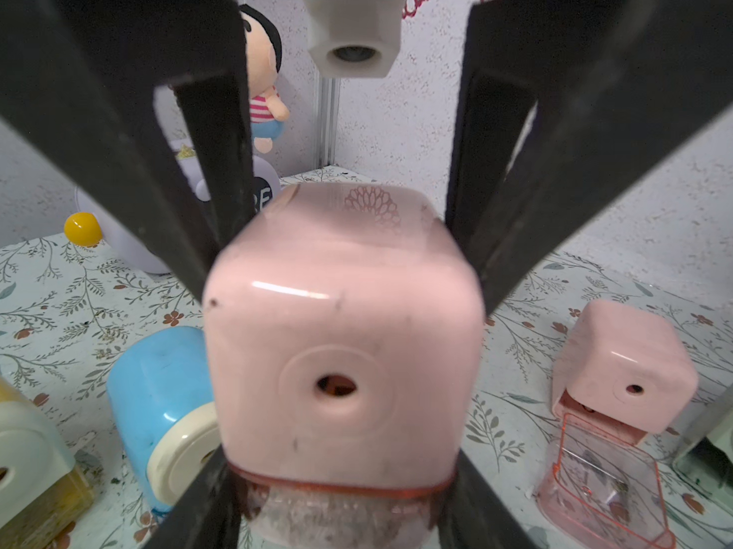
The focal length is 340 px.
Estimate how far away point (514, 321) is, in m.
0.35
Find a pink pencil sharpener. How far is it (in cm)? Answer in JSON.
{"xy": [344, 300], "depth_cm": 5.7}
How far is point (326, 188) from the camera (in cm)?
9.4
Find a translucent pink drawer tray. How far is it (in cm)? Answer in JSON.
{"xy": [600, 493], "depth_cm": 21.6}
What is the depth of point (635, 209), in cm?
45.1
